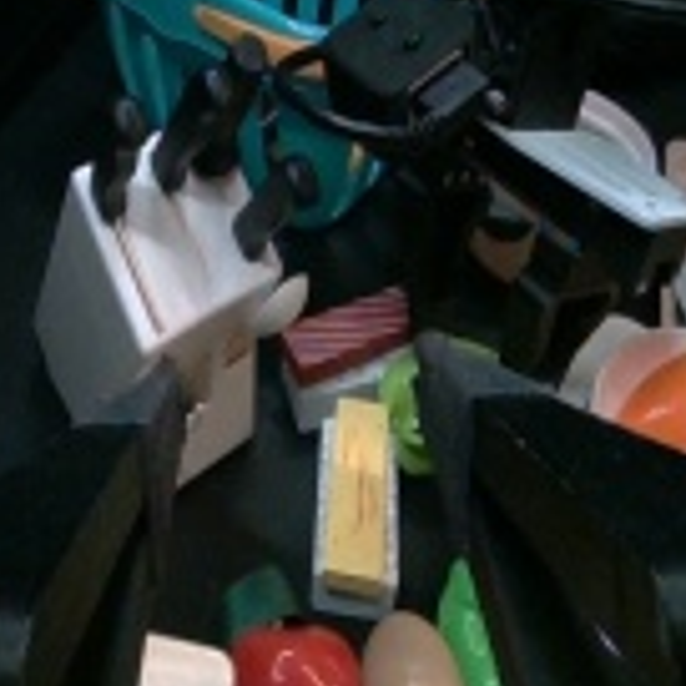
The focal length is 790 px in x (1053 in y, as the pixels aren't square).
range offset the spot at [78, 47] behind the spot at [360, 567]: 11 inches
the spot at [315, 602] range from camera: 14 inches
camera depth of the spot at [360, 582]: 14 inches
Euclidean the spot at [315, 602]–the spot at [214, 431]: 3 inches
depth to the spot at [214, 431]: 15 inches
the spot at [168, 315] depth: 13 inches
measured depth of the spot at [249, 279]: 13 inches
